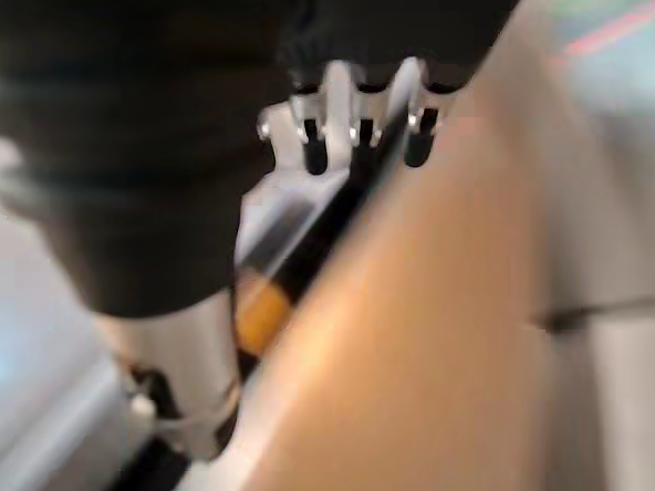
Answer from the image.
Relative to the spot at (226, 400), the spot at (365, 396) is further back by 8.8 cm.
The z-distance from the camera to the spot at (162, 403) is 11.3 cm.
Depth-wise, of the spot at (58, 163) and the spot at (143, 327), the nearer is the spot at (58, 163).
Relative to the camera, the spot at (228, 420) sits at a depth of 13.0 cm.
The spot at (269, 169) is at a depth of 7.3 cm.
